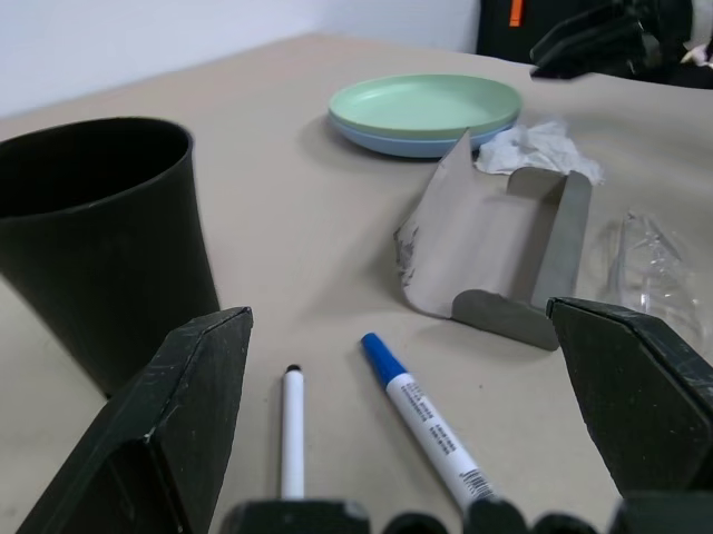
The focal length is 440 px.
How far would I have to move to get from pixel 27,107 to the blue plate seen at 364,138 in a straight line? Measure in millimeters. 460 mm
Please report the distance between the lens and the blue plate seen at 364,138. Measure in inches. 14.4 in
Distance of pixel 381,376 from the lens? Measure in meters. 0.194 m
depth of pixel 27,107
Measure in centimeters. 53.9 cm
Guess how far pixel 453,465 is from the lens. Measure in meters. 0.160 m
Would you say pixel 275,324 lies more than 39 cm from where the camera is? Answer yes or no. no
